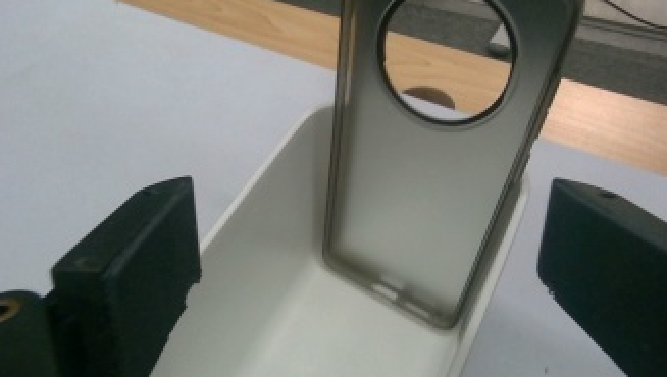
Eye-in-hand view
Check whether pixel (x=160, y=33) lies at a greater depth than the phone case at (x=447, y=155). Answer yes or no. Yes.
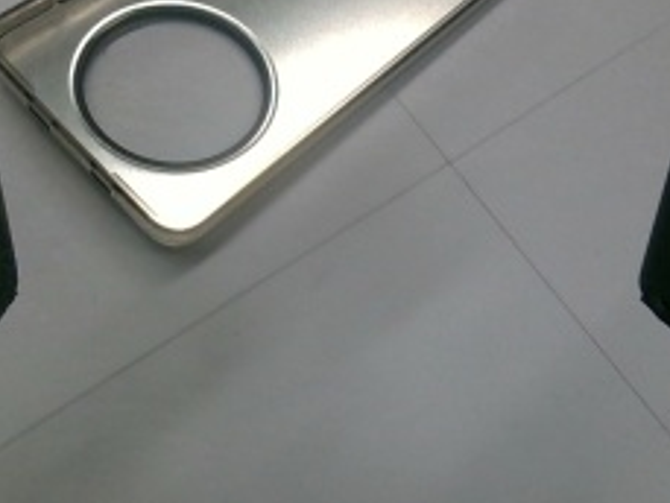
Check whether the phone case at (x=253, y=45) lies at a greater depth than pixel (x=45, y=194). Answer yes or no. Yes.
